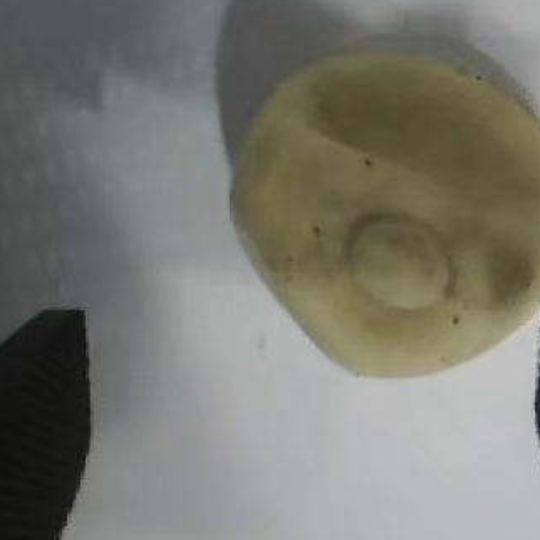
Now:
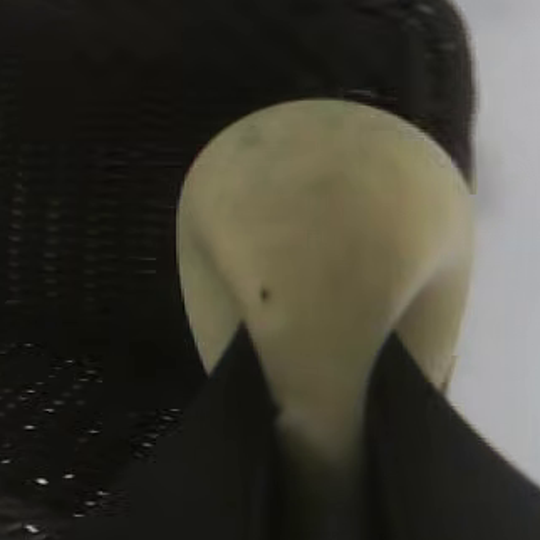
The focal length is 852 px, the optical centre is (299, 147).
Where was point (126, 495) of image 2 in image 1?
on the gripper
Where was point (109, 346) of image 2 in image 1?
out of view
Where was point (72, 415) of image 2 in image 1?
out of view
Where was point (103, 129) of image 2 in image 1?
out of view
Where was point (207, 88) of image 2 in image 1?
out of view
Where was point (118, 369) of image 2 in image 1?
out of view
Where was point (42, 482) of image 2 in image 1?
out of view
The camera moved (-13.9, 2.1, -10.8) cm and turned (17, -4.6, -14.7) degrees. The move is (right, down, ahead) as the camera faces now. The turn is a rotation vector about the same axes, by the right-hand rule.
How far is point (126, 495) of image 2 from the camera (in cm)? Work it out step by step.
Match in image 1: it moves with the camera, so can't triangulate
Depth by eye ≈ 7.3 cm
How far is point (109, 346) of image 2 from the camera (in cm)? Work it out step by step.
Match in image 1: out of view, so can't triangulate
Depth by eye ≈ 35.9 cm
